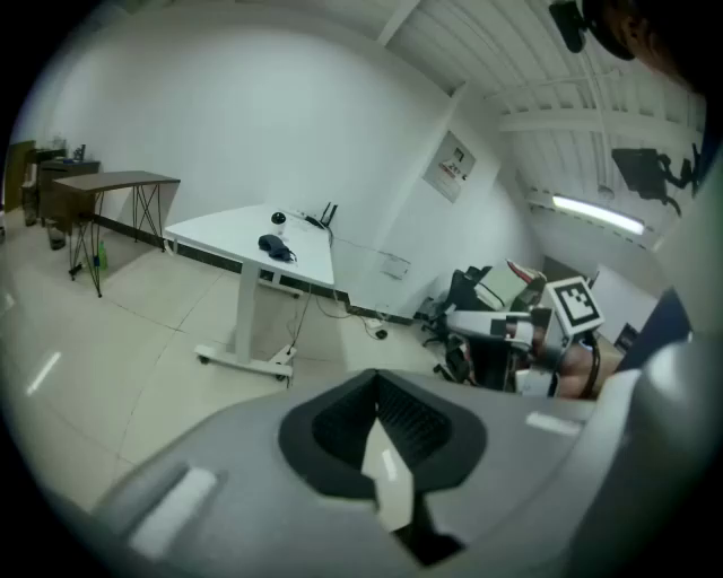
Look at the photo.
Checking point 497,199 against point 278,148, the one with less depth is point 278,148.
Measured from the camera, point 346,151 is 1.22 meters away.
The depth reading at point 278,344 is 1.07 meters.
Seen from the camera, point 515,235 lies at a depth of 1.99 meters.
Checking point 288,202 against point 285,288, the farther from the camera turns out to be point 285,288.
